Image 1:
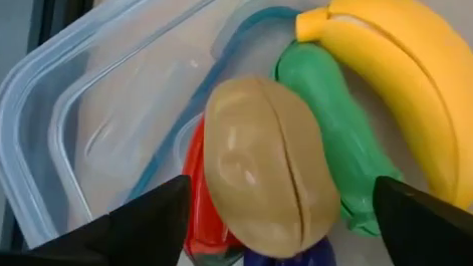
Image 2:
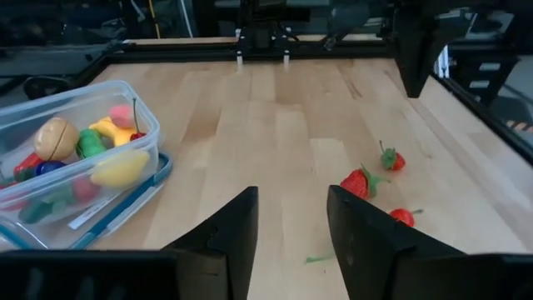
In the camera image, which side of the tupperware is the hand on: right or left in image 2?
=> Right.
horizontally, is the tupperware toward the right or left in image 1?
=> Left.
